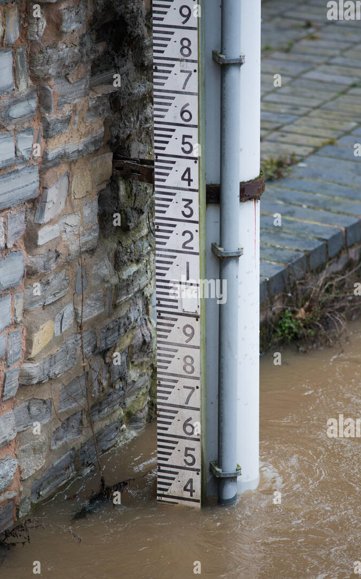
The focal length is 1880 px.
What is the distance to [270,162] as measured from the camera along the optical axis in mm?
12109

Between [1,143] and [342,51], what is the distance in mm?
10083

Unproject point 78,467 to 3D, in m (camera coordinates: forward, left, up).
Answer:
(8.05, 0.44, -0.76)

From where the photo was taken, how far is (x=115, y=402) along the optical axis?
832 centimetres

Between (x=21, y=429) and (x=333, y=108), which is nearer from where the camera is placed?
(x=21, y=429)

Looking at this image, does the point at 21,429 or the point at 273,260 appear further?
the point at 273,260

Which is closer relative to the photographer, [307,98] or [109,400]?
[109,400]

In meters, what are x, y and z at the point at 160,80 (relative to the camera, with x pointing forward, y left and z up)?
(6.56, 0.07, 0.73)

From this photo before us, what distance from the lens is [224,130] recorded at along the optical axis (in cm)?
644

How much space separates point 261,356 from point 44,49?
3820 mm

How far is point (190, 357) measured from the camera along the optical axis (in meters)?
7.04

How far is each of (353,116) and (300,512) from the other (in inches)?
259

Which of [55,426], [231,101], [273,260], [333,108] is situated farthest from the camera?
[333,108]

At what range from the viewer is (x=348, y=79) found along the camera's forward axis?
49.2 feet

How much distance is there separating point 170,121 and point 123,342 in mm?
1826

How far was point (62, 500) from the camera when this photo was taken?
25.4ft

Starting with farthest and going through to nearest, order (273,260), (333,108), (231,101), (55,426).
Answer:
(333,108)
(273,260)
(55,426)
(231,101)

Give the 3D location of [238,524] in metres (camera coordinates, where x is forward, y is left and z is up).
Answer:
(7.31, -0.23, -0.92)

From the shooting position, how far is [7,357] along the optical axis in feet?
22.4

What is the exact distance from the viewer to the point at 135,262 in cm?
806

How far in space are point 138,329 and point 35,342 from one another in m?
1.38

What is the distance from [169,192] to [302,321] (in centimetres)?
354

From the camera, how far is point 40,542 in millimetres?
7169
